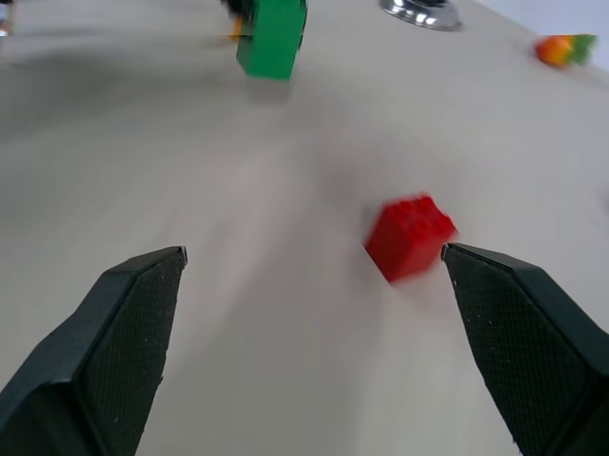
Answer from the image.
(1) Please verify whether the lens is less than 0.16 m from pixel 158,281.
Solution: yes
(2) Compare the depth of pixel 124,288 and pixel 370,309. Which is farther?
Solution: Farther: pixel 370,309
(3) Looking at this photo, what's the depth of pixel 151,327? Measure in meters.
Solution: Approximately 0.079 m.
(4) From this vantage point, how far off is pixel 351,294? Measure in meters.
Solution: The depth is 0.200 m.
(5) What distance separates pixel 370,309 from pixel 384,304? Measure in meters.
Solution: The distance is about 0.009 m.
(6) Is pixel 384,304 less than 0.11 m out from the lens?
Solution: no
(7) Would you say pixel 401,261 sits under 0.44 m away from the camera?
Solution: yes
